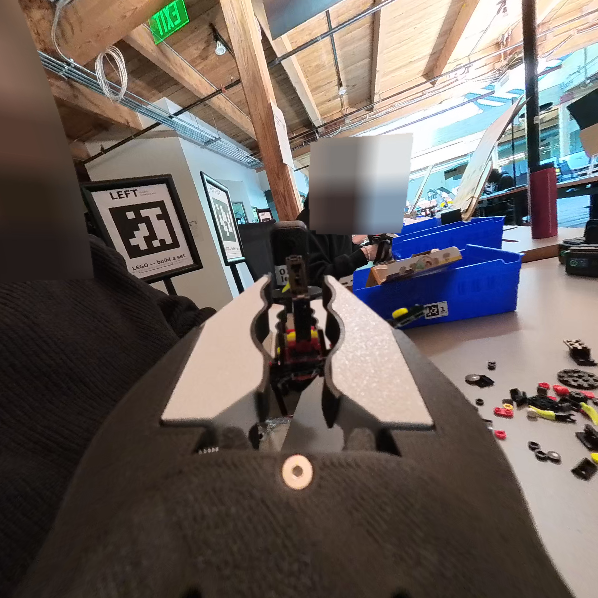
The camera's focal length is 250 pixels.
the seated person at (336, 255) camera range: 1052 millimeters
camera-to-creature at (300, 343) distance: 128 millimeters
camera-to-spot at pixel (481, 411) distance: 267 millimeters
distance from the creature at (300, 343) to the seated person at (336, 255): 959 millimeters
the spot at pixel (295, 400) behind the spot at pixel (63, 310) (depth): 272 millimeters
